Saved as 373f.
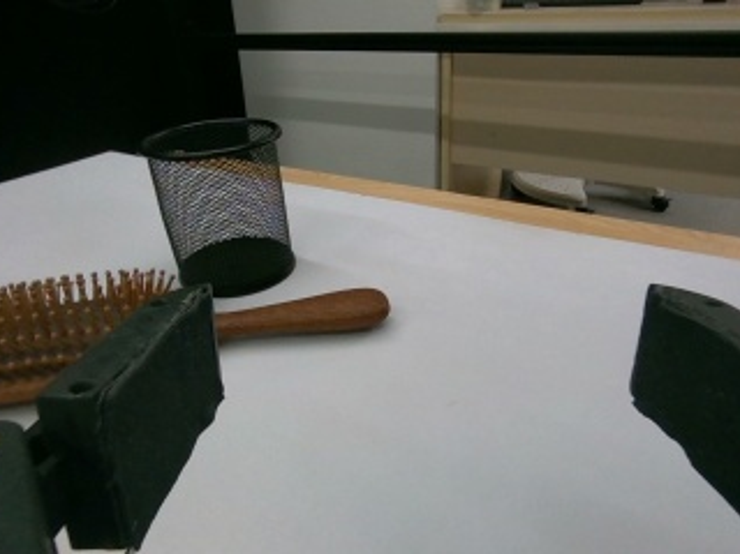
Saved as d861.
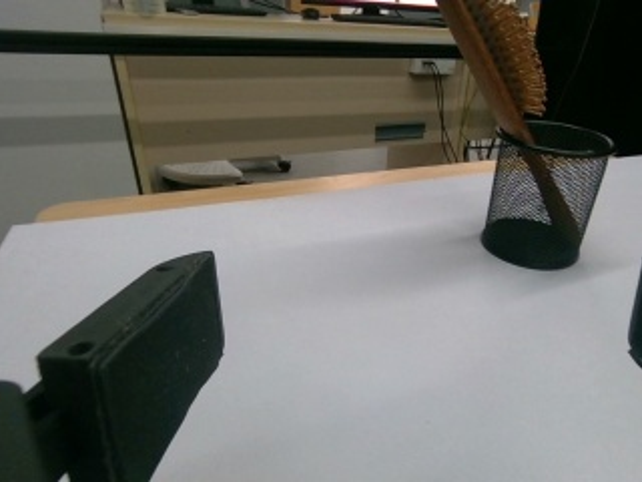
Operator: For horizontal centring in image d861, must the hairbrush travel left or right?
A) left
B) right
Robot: A) left
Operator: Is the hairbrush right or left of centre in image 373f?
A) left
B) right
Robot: A) left
